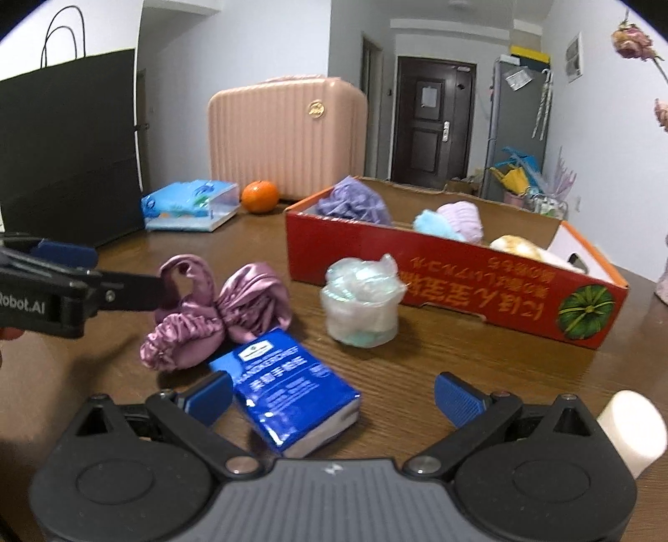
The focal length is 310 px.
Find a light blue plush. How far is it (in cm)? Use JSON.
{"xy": [430, 222], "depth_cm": 26.8}
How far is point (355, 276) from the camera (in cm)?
20.6
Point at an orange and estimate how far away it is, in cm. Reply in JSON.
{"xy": [261, 194], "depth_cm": 48.1}
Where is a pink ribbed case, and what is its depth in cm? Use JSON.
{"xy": [295, 132], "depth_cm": 47.4}
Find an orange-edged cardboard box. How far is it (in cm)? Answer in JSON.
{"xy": [516, 292], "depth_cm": 22.6}
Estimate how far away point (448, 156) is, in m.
4.022
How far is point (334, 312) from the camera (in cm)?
21.1
